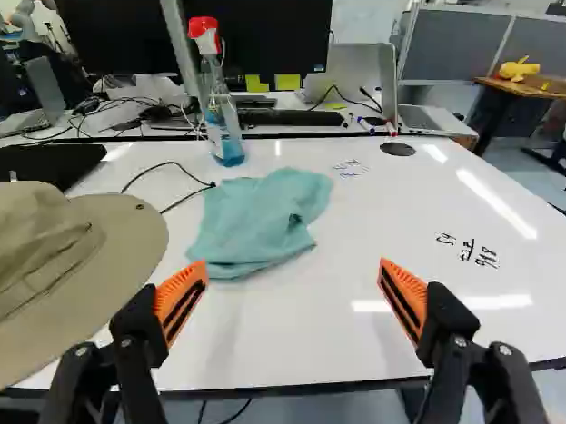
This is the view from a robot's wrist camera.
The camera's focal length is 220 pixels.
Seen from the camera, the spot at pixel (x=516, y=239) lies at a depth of 32.0 cm.
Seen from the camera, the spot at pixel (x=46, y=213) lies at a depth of 22.2 cm.
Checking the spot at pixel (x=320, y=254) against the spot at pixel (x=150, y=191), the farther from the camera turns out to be the spot at pixel (x=150, y=191).
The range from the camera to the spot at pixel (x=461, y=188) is 43.2 cm.
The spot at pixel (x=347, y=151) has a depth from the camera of 58.1 cm.
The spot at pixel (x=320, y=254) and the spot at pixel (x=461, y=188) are 35.6 cm apart.
